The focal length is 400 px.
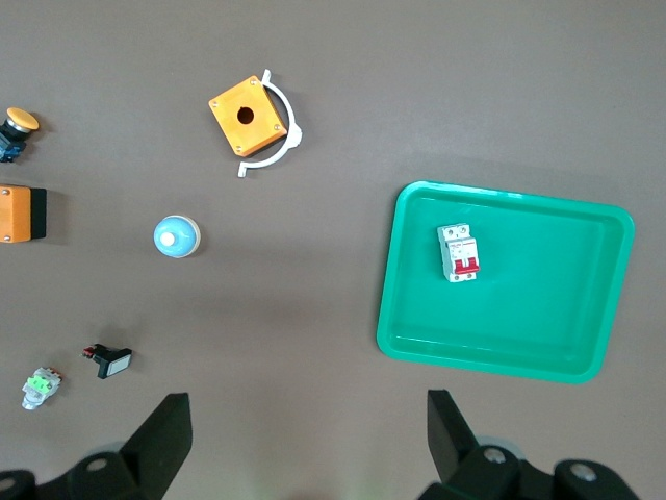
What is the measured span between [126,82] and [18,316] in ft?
1.349

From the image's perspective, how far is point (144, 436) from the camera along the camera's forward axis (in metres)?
0.117

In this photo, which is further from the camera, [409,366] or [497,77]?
[409,366]

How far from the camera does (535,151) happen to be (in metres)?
0.567

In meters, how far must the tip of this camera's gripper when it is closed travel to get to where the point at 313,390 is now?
0.501

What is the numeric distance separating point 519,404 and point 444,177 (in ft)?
1.221

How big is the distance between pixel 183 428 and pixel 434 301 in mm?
505

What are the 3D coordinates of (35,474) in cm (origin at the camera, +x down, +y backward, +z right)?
(38.2, -68.7, -51.4)

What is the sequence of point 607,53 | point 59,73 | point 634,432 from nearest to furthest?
point 607,53
point 59,73
point 634,432

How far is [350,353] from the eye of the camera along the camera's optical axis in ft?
2.053

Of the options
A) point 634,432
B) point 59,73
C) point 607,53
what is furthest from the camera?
point 634,432

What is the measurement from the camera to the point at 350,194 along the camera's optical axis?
0.589 meters

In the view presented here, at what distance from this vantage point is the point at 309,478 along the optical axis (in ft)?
2.173

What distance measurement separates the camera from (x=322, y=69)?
0.563 meters

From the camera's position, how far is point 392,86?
1.846 feet

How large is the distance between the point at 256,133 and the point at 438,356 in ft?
1.330

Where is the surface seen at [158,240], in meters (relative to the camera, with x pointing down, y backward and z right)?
(-0.016, -0.571, -0.251)

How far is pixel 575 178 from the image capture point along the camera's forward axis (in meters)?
0.570

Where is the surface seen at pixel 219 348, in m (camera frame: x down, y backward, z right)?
(0.153, -0.635, -0.184)

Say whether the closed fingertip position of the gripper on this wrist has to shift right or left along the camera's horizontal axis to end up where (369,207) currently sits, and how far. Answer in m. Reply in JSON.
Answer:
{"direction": "right", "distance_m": 0.061}

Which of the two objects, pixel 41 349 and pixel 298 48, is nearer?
pixel 298 48

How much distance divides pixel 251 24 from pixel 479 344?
57.1cm

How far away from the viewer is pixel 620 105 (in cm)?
55.2

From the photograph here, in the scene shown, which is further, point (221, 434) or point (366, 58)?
point (221, 434)

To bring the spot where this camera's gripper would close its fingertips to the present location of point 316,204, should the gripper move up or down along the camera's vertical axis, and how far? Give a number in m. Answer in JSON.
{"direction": "up", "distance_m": 0.129}

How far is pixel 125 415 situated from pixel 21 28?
60.5 centimetres

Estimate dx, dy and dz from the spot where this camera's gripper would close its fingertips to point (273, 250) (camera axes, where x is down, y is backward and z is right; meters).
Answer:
(-0.061, -0.443, -0.083)
